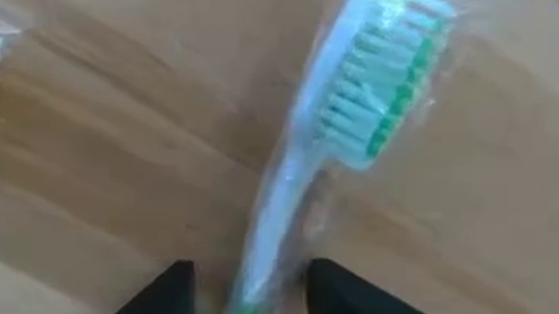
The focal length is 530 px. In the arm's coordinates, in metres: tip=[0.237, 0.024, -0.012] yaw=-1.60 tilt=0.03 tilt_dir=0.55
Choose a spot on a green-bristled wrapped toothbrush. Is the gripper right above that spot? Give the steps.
Green-bristled wrapped toothbrush: at (285, 185)
Going straight down, the gripper lands at: (260, 278)
Offset right in the picture ≈ 0.004 m
Offset up in the picture ≈ 0.021 m
Picture right, in the arm's axes = (cos(yaw), sin(yaw)) = (cos(-1.60), sin(-1.60)) = (-0.029, -1.000)
Picture up, in the arm's axes = (-sin(yaw), cos(yaw)) = (1.000, -0.029)
Move = offset right × picture right + offset up × picture up = 0.004 × (-0.029, -1.000) + 0.021 × (1.000, -0.029) = (0.021, -0.005) m
New position = tip + move = (0.237, 0.024) + (0.021, -0.005) = (0.258, 0.019) m
Distance to move = √(0.021² + (-0.005)²) = 0.022 m
Lined up (within 0.02 m)? 0.022 ≥ 0.02, so no
